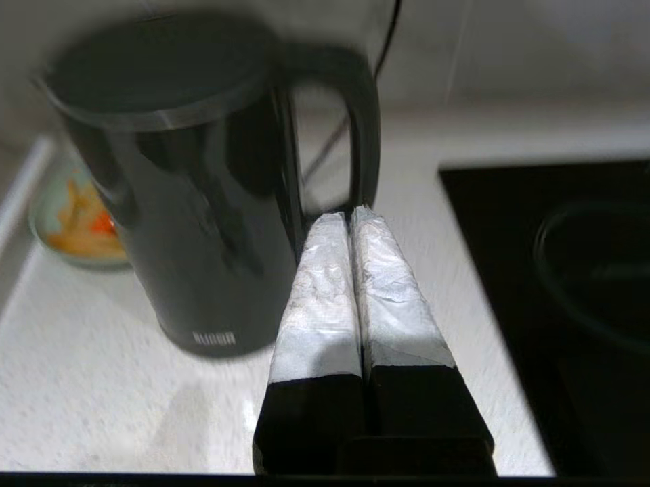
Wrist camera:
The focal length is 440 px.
What is the distance between the camera and the spot at pixel (x=202, y=389)? Answer in centimetres. A rough figure will do. -> 36
For this image, is the spot at pixel (x=159, y=163) less than 30 cm away from the camera? -> Yes
Does the spot at pixel (x=133, y=363) or the spot at pixel (x=535, y=135) sit farther from the camera? -> spot at pixel (x=535, y=135)
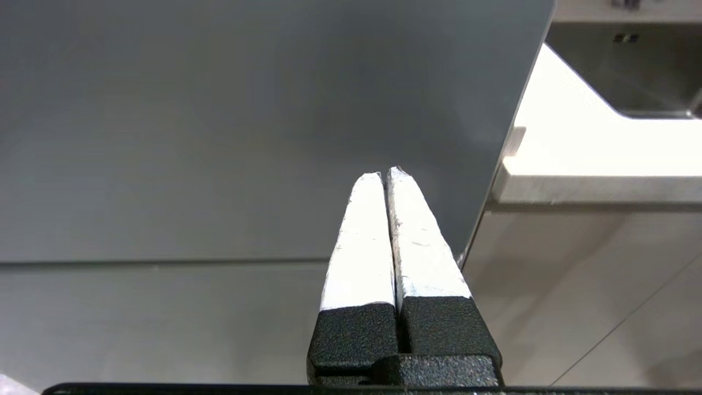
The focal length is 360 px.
What is the distance between the camera and the spot at pixel (x=657, y=33)? Answer in centimetres. A rough figure will do. -> 73
For this image, is the spot at pixel (x=608, y=213) less than 29 cm away from the camera? -> No
Does the spot at pixel (x=600, y=24) or the spot at pixel (x=519, y=221) sit farther from the camera? -> spot at pixel (x=600, y=24)
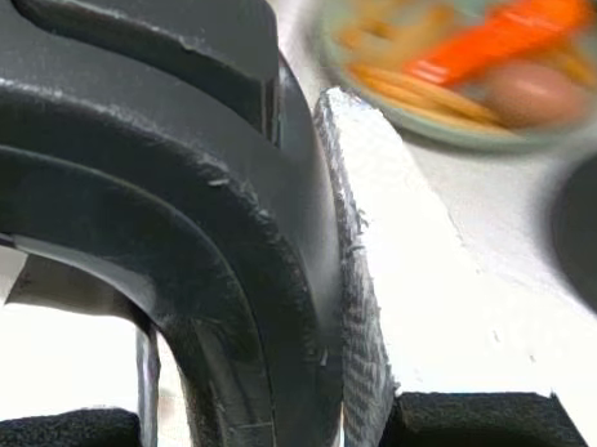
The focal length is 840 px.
What is the distance between the camera and the spot at pixel (x=587, y=26)? Answer in centimetres. A rough figure will do. -> 59
For this image, is the spot at pixel (x=453, y=162) less than 100 cm away from the camera? -> Yes
